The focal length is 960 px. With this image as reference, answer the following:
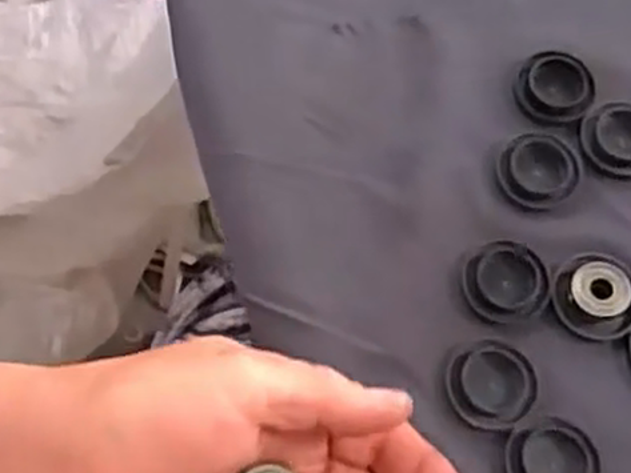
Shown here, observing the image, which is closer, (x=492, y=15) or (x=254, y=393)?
(x=254, y=393)

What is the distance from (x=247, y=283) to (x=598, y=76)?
174 mm

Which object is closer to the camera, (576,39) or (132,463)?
(132,463)

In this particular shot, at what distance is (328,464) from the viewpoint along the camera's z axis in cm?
32.4

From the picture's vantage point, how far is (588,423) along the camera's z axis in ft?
1.199

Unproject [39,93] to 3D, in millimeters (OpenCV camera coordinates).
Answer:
(-162, -83, 550)

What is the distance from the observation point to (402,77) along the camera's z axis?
0.409m

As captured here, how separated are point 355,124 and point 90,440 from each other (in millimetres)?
181

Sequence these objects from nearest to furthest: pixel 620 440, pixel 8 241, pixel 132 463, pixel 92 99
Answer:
1. pixel 132 463
2. pixel 620 440
3. pixel 92 99
4. pixel 8 241

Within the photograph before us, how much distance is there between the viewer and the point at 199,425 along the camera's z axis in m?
0.281

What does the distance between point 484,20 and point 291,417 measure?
0.705ft

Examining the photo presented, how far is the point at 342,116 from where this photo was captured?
1.320 ft

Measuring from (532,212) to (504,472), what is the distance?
10.3cm

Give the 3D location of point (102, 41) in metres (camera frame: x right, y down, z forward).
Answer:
(-0.130, -0.119, 0.576)

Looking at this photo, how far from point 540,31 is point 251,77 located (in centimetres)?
12.8

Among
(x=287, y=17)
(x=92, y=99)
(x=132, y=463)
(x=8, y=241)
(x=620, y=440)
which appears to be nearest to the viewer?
(x=132, y=463)

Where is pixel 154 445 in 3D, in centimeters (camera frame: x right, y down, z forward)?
(-4.7, 6.1, 27.9)

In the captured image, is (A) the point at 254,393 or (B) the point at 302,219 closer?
(A) the point at 254,393

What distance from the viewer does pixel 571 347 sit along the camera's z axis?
0.373 meters

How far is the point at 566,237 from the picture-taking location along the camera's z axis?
38.9 cm

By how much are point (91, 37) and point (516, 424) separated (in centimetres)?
35.5

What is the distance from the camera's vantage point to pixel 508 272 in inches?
14.92

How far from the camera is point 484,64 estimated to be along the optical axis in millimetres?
414
